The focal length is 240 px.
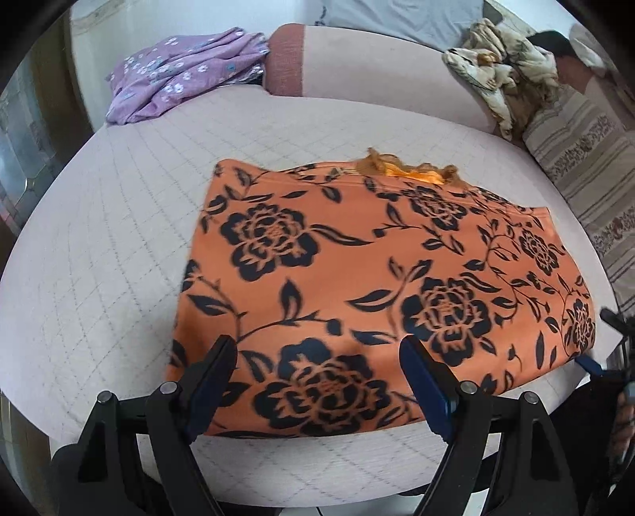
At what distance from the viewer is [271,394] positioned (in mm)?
126

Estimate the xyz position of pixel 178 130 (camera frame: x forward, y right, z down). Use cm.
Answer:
(35.1, -25.9, -26.6)

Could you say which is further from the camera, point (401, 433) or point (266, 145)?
point (266, 145)

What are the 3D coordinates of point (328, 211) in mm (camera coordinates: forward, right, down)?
(212, 10, -53)

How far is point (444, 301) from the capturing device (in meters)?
0.17

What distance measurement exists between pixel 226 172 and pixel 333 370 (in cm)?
19.6

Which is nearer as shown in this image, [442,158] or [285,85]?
[442,158]

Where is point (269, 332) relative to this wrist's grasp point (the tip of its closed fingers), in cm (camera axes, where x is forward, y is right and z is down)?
(1.8, -3.0, 0.3)

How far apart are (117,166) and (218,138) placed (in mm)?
192

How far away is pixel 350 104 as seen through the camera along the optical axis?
0.49 m

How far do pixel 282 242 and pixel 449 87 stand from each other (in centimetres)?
70.8

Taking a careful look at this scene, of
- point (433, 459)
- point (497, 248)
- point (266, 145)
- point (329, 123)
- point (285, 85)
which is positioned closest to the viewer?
point (433, 459)

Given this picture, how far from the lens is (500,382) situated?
13.5cm

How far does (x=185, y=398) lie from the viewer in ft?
0.21

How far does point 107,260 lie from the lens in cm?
18.9

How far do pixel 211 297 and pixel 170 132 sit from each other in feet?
1.30

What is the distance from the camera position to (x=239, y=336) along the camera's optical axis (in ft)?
0.48

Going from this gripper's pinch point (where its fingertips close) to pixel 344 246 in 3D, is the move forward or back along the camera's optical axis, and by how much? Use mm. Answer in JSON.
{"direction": "forward", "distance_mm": 60}

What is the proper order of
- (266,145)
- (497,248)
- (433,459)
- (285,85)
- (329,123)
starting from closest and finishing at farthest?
1. (433,459)
2. (497,248)
3. (266,145)
4. (329,123)
5. (285,85)

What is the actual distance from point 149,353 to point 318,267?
0.15 metres

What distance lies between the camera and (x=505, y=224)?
246 millimetres

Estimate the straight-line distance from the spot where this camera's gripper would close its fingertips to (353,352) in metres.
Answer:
0.03

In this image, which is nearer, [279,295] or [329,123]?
[279,295]

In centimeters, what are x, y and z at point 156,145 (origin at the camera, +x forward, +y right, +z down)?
(32.2, -28.3, -22.3)

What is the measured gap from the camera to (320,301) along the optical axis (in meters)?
0.16

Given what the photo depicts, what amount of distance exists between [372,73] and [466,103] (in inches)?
12.01

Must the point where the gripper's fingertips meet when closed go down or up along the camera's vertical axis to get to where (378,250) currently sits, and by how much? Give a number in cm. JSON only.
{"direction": "up", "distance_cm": 5.2}
